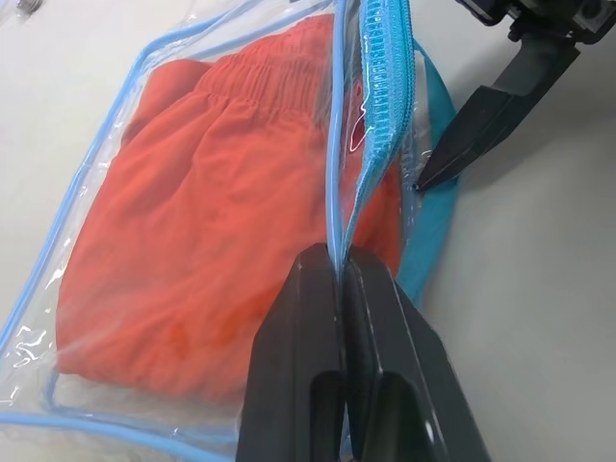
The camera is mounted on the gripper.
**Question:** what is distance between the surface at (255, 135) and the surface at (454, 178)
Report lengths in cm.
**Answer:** 9

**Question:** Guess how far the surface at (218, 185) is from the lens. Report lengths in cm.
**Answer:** 15

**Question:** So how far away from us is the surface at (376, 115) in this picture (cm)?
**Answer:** 10

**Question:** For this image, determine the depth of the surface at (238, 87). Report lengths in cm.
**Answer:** 17

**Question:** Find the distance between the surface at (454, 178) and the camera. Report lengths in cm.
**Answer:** 18

